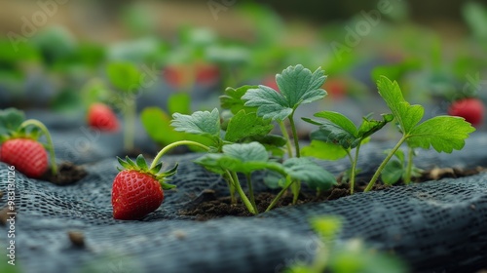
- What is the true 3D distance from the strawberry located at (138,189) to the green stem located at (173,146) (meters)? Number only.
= 0.033
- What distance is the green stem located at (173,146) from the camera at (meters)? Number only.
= 0.568
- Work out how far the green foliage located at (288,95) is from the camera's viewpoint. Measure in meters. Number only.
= 0.558
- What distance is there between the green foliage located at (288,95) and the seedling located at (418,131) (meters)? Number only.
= 0.080
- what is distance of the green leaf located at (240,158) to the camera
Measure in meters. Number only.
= 0.517
